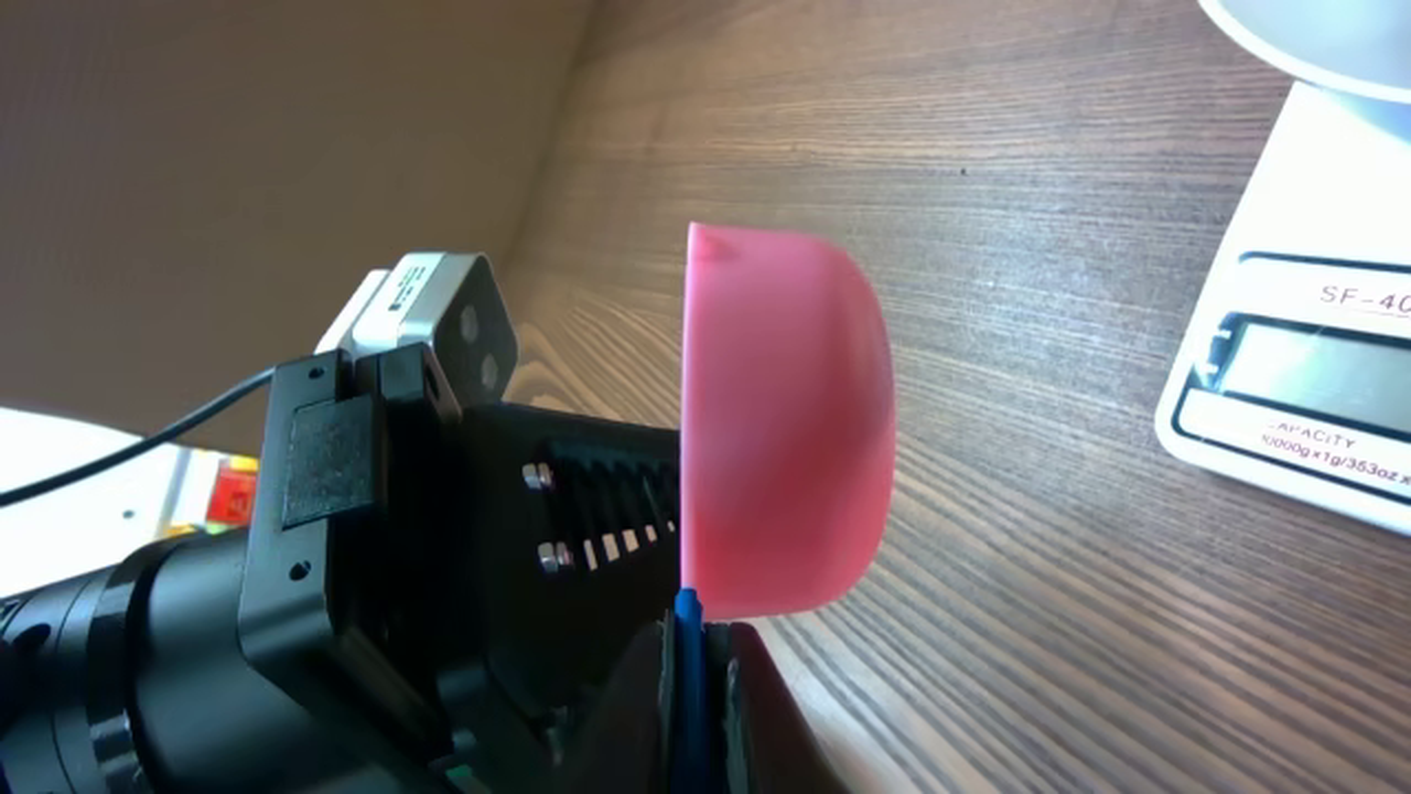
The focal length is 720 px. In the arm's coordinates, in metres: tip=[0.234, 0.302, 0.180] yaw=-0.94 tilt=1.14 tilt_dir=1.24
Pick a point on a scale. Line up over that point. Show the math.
Scale: at (1286, 398)
Where the gripper would land: (1215, 683)
Error right in the image ≈ 0.040 m
Error up in the image ≈ 0.070 m
Image right, in the arm's axes = (cos(yaw), sin(yaw)) = (cos(-0.94), sin(-0.94)) = (0.590, -0.808)
Image up, in the arm's axes = (-sin(yaw), cos(yaw)) = (0.808, 0.590)
Move = error right × image right + error up × image up = 0.040 × (0.590, -0.808) + 0.070 × (0.808, 0.590) = (0.080, 0.009) m
Goal = tip + move = (0.234, 0.302) + (0.080, 0.009) = (0.314, 0.311) m
Length of the move = √(0.080² + 0.009²) = 0.081 m
Lined up to begin with (within 0.02 m)? 0.081 ≥ 0.02, so no
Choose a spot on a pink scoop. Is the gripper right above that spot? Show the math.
Pink scoop: at (785, 373)
Where the gripper would land: (1215, 683)
Error right in the image ≈ 0.007 m (as if seen from straight overhead; perspective puts the point's pixel left of the landing spot)
Error up in the image ≈ 0.042 m
Image right, in the arm's axes = (cos(yaw), sin(yaw)) = (cos(-0.94), sin(-0.94)) = (0.590, -0.808)
Image up, in the arm's axes = (-sin(yaw), cos(yaw)) = (0.808, 0.590)
Move = error right × image right + error up × image up = 0.007 × (0.590, -0.808) + 0.042 × (0.808, 0.590) = (0.038, 0.019) m
Goal = tip + move = (0.234, 0.302) + (0.038, 0.019) = (0.272, 0.321) m
Length of the move = √(0.038² + 0.019²) = 0.042 m
Lined up (within 0.02 m)? 0.042 ≥ 0.02, so no
